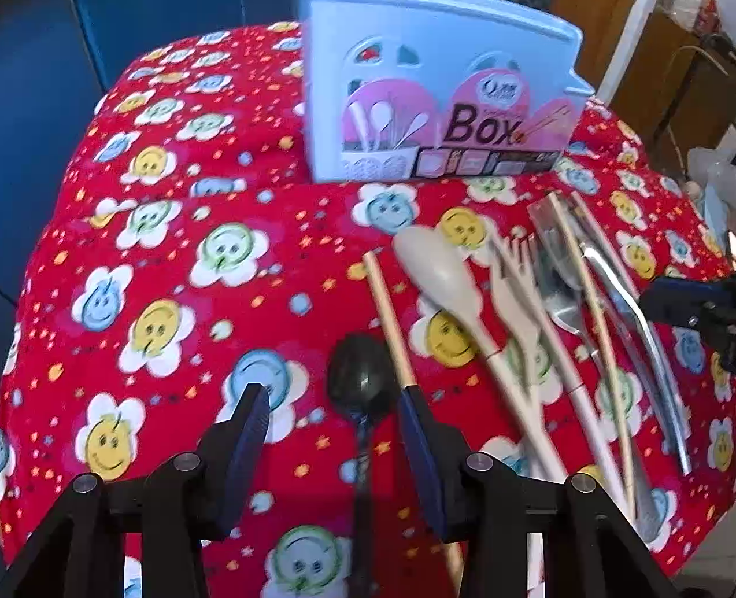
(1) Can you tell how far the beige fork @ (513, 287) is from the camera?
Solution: 16.9 centimeters
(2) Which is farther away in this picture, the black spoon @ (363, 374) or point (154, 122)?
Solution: Point (154, 122)
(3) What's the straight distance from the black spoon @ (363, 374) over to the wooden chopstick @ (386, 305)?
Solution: 3.3 centimeters
